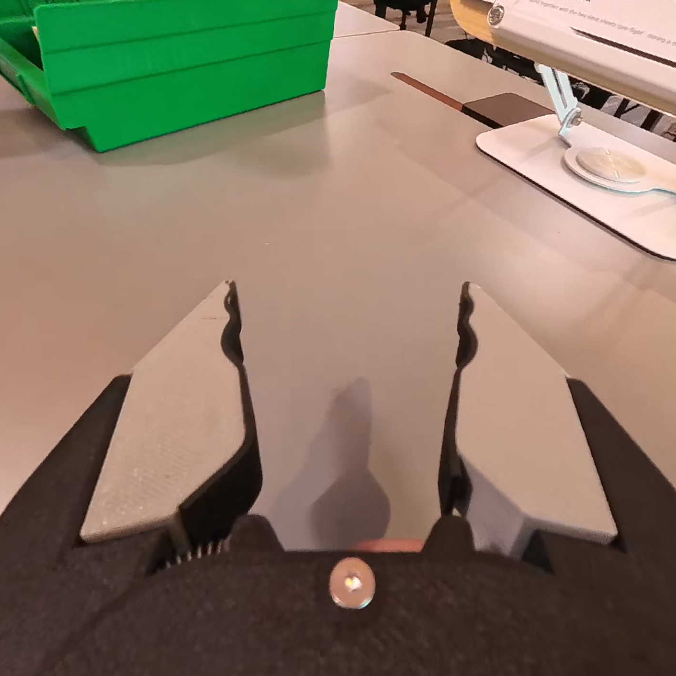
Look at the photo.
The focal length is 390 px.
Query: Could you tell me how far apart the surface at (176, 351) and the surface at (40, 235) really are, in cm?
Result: Approx. 23.9 centimeters.
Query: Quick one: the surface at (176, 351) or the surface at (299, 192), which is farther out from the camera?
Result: The surface at (299, 192).
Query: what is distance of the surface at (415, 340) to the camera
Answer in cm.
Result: Approx. 22.6 centimeters.
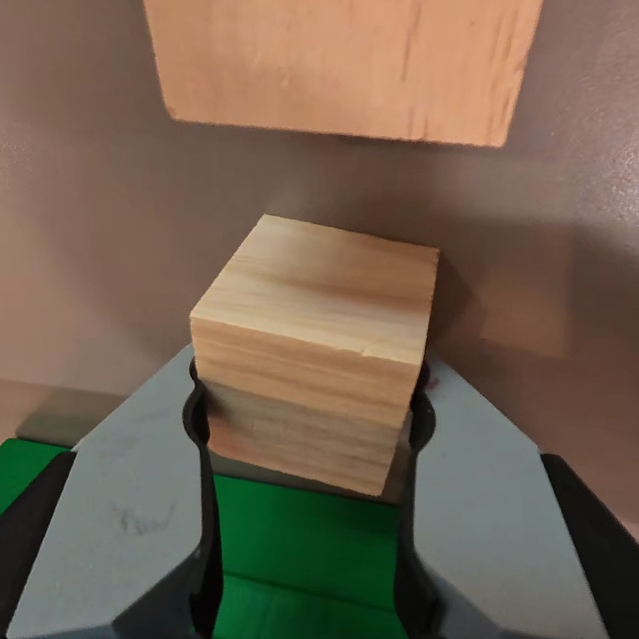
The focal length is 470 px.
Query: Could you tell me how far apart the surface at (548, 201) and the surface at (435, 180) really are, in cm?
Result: Approx. 2.7 centimeters.
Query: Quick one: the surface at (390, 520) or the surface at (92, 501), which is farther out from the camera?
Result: The surface at (390, 520).
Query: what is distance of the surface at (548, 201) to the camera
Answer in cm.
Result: Approx. 12.1 centimeters.
